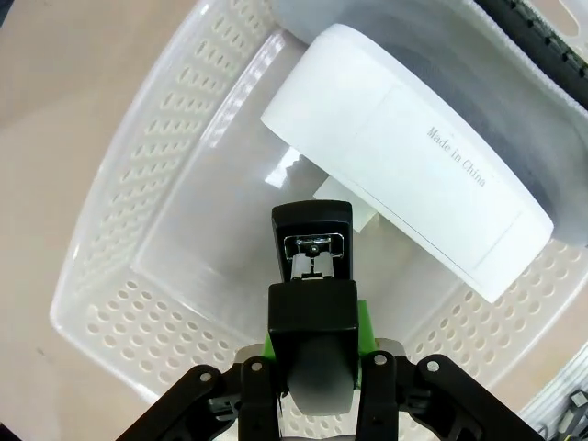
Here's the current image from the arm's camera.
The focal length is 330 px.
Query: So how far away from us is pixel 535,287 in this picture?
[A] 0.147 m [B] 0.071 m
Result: [A]
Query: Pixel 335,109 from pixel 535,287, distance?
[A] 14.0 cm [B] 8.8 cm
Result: [A]
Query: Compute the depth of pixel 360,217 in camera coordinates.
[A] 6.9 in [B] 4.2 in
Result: [A]
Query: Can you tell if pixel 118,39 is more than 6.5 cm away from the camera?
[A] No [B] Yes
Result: [B]
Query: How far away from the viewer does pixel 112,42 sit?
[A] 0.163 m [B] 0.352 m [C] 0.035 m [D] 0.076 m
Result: [A]
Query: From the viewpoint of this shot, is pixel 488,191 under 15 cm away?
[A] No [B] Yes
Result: [B]
